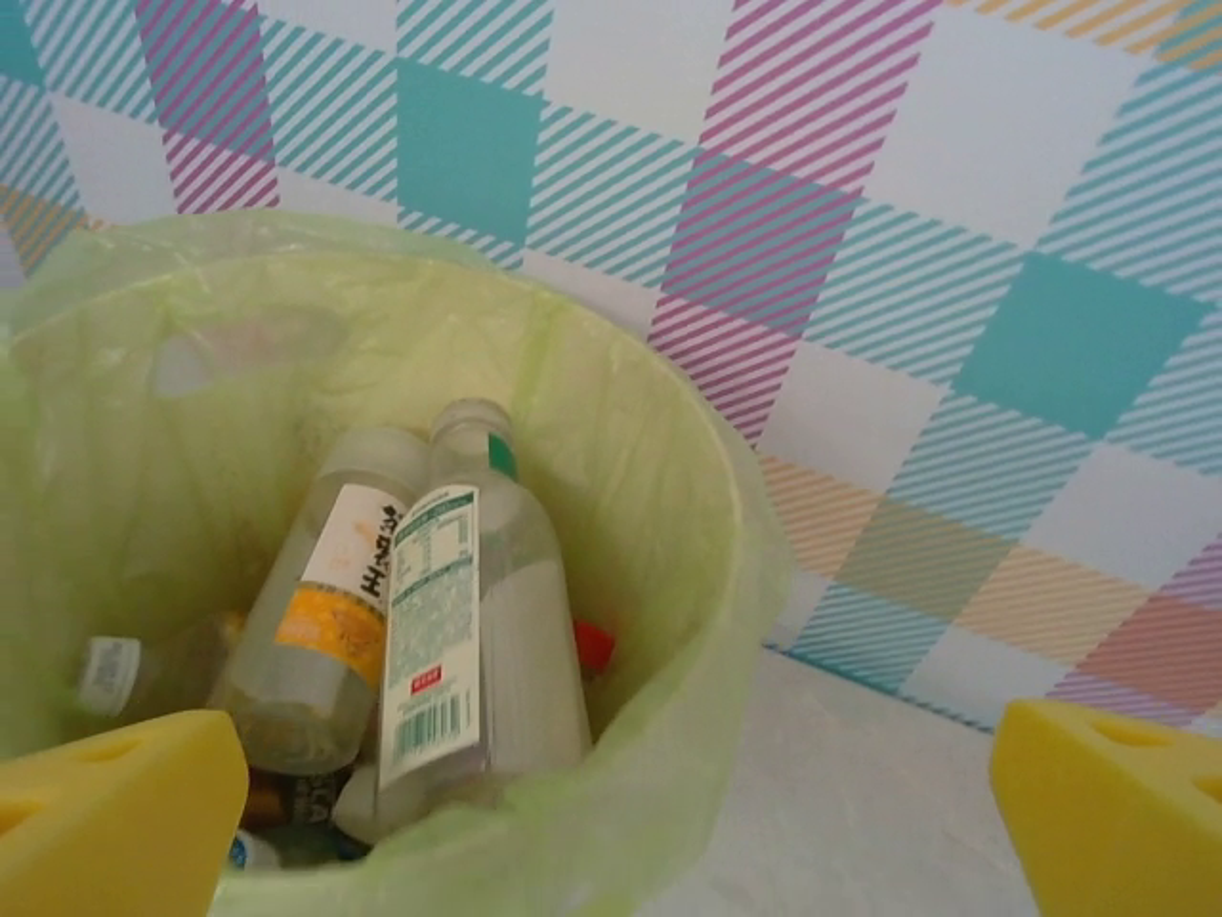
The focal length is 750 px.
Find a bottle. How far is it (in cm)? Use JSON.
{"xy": [302, 673], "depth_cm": 27.4}
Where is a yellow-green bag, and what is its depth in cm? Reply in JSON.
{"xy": [188, 358], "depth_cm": 31.2}
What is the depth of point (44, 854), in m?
0.062
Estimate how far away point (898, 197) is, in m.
0.374
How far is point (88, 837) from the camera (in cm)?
6.7
